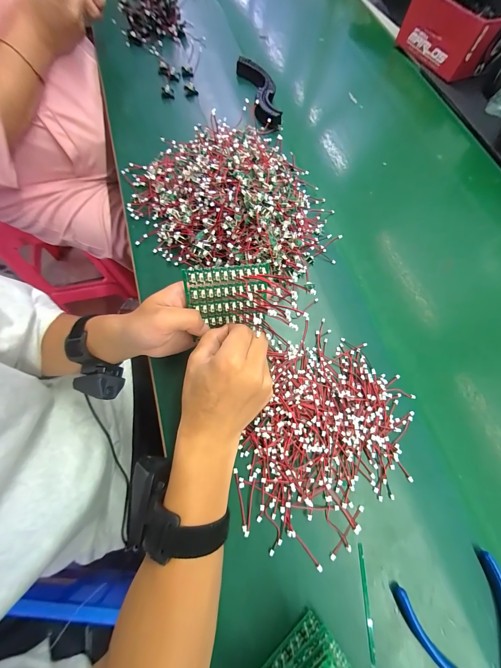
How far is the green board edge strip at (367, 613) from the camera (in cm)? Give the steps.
Edges: (360, 543), (374, 667)
Actual size ≈ 12.0 cm
Apparent size = √((374 − 360)² + (667 − 543)²) = 125 px
Focal length ≈ 250 px
Depth = focal length × actual size ÷ apparent size = 250 × 12.0 ÷ 125 = 24.0 cm
